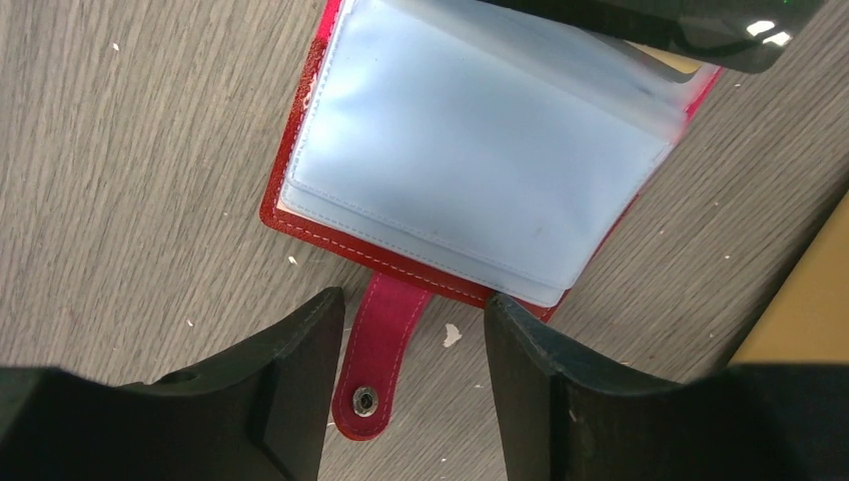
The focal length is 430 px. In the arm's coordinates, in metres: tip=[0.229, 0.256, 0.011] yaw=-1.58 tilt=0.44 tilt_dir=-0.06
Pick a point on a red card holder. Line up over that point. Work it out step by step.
Red card holder: at (407, 280)
Going straight down, the gripper lands at: (410, 298)
Offset right in the picture: about -0.001 m
Offset up in the picture: about 0.012 m
Picture right, in the arm's axes = (cos(yaw), sin(yaw)) = (cos(-1.58), sin(-1.58)) = (-0.009, -1.000)
Picture up, in the arm's axes = (-sin(yaw), cos(yaw)) = (1.000, -0.009)
Move = offset right * picture right + offset up * picture up = -0.001 * (-0.009, -1.000) + 0.012 * (1.000, -0.009) = (0.012, 0.001) m
Goal = tip + move = (0.229, 0.256) + (0.012, 0.001) = (0.241, 0.257) m
Distance to move = sqrt(0.012^2 + 0.001^2) = 0.012 m
Lined up to begin with (within 0.02 m)? 0.012 < 0.02, so yes
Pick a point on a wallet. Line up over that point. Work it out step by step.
Wallet: at (485, 127)
Going straight down, the gripper lands at: (410, 298)
Offset right in the picture: about 0.020 m
Offset up in the picture: about 0.059 m
Picture right, in the arm's axes = (cos(yaw), sin(yaw)) = (cos(-1.58), sin(-1.58)) = (-0.009, -1.000)
Picture up, in the arm's axes = (-sin(yaw), cos(yaw)) = (1.000, -0.009)
Move = offset right * picture right + offset up * picture up = 0.020 * (-0.009, -1.000) + 0.059 * (1.000, -0.009) = (0.059, -0.021) m
Goal = tip + move = (0.229, 0.256) + (0.059, -0.021) = (0.288, 0.235) m
Distance to move = sqrt(0.059^2 + (-0.021)^2) = 0.063 m
Lined up to begin with (within 0.02 m)? 0.063 >= 0.02, so no
